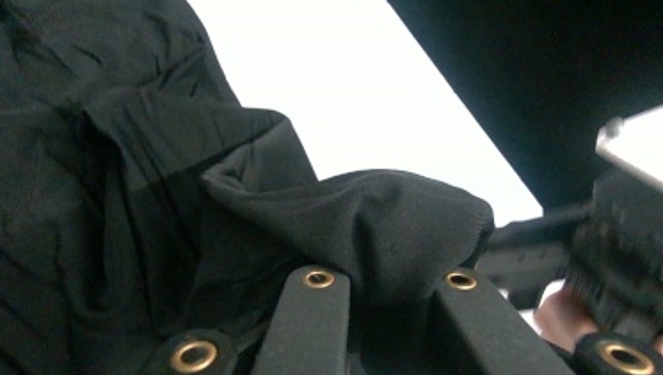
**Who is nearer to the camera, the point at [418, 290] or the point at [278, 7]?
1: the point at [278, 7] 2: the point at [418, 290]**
2

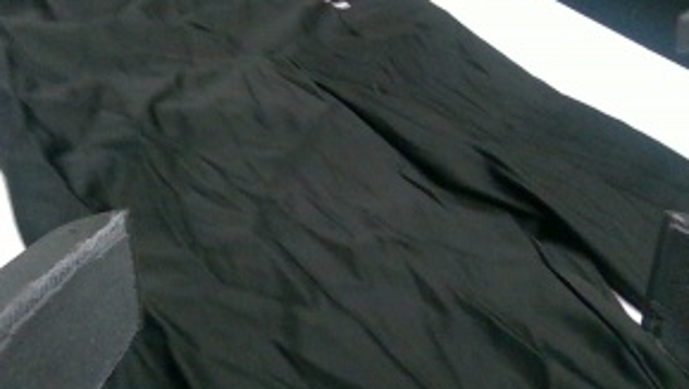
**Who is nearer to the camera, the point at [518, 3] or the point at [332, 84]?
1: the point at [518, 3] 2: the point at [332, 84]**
2

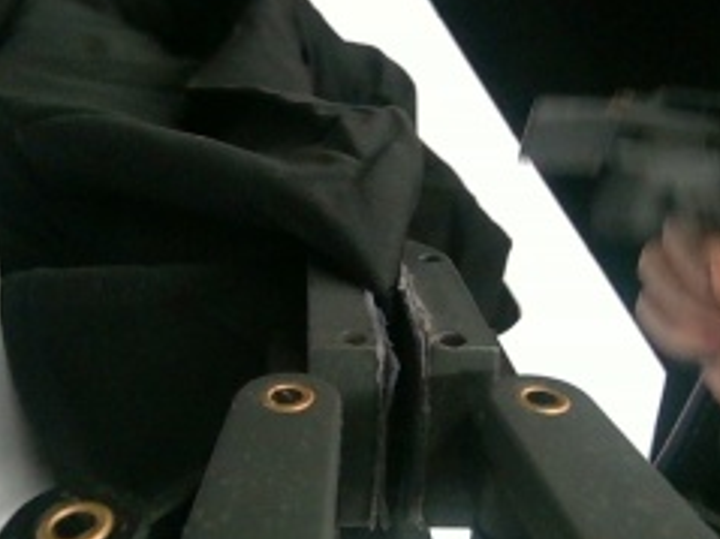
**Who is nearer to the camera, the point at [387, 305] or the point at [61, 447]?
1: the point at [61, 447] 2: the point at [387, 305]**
2

